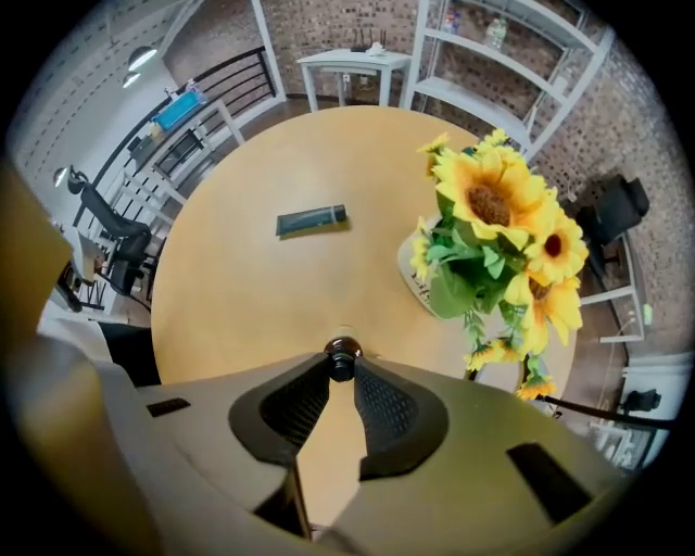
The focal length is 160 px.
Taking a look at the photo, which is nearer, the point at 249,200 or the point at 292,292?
the point at 292,292

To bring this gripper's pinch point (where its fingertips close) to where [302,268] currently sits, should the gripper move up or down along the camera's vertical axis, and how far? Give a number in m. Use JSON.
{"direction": "up", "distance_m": 0.058}

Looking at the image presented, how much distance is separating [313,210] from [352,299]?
0.144m

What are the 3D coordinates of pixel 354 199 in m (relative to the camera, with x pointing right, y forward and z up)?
(0.018, 0.263, 0.123)

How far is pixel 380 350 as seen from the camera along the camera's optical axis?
7.85 inches

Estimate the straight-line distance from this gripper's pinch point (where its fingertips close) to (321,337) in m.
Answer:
0.110

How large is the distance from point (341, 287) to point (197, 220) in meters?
0.356

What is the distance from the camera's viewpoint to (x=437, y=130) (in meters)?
0.315

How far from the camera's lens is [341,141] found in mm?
311

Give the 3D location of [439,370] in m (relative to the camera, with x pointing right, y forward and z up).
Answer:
(0.130, 0.185, -0.135)

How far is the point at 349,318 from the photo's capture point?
213mm

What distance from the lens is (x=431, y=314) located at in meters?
0.206

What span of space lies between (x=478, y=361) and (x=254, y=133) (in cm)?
274.5

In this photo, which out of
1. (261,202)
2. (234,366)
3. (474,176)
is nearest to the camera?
(474,176)

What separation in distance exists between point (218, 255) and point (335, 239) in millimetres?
214

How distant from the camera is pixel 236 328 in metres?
0.218

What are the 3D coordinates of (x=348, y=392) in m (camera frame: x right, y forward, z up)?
(0.006, 0.187, -0.159)

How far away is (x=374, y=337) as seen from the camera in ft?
0.671

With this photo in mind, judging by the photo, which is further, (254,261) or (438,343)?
(254,261)

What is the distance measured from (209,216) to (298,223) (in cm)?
22.7

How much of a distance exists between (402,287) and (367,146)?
0.305 meters

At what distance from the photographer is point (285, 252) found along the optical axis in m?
0.245

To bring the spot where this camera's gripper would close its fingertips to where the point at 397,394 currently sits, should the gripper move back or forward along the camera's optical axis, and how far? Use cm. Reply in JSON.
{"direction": "back", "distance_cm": 5.0}

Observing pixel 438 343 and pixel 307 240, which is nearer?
pixel 438 343

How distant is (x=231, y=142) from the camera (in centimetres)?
160.7

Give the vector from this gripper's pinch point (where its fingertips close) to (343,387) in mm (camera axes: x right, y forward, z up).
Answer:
(7, 83, -99)

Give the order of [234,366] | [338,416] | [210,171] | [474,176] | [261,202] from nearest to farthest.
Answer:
1. [474,176]
2. [338,416]
3. [234,366]
4. [261,202]
5. [210,171]
